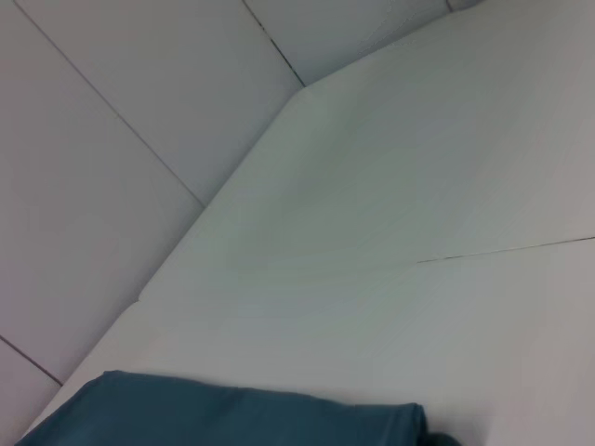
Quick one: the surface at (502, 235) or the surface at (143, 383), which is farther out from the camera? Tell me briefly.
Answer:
The surface at (143, 383).
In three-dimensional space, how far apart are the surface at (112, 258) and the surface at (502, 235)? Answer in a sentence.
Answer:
That's roughly 64.6 cm.
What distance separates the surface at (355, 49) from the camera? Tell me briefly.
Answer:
105.8 cm from the camera.
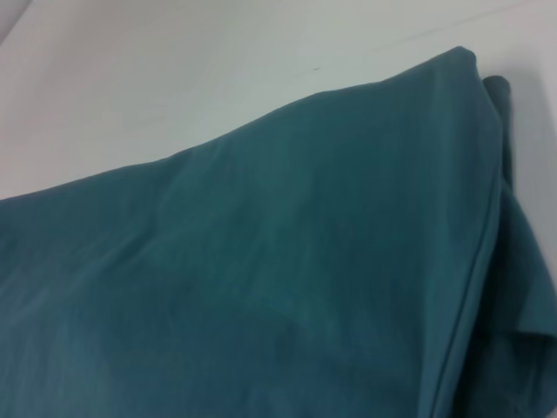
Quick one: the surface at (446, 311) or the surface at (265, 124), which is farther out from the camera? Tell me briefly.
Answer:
The surface at (265, 124).
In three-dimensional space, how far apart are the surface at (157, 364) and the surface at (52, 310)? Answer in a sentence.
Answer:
That's roughly 12.7 cm.
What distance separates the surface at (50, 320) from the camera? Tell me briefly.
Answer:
37.0 cm from the camera.
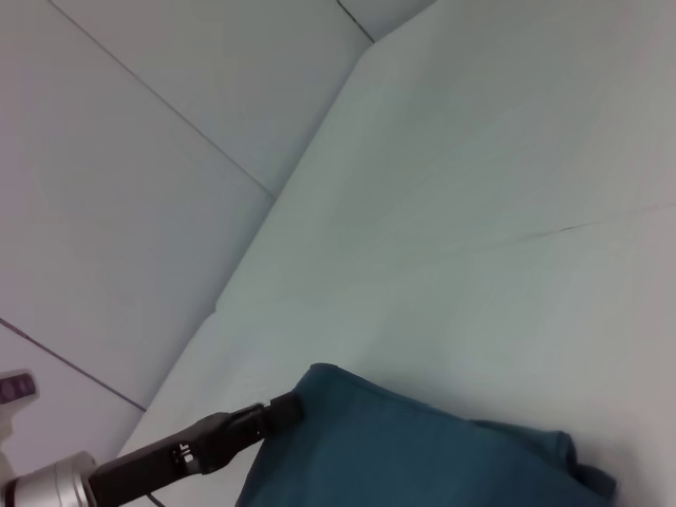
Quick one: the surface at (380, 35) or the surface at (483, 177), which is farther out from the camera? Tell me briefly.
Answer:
The surface at (380, 35).
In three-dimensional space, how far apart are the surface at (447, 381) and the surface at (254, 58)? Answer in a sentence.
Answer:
That's roughly 72.8 cm.
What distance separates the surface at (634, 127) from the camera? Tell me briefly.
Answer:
46.3 cm from the camera.
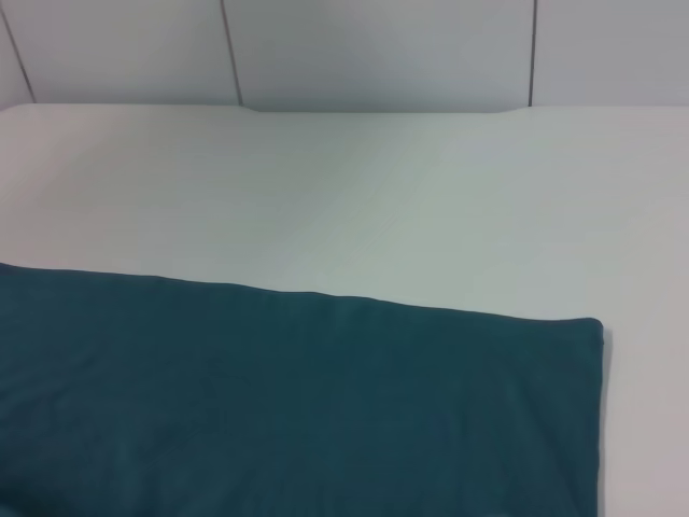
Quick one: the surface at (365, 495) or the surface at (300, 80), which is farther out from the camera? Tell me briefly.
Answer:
The surface at (300, 80).
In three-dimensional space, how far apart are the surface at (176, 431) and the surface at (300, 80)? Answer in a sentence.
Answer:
That's roughly 54.9 cm.
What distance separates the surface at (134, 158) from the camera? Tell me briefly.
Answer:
78.5 cm from the camera.
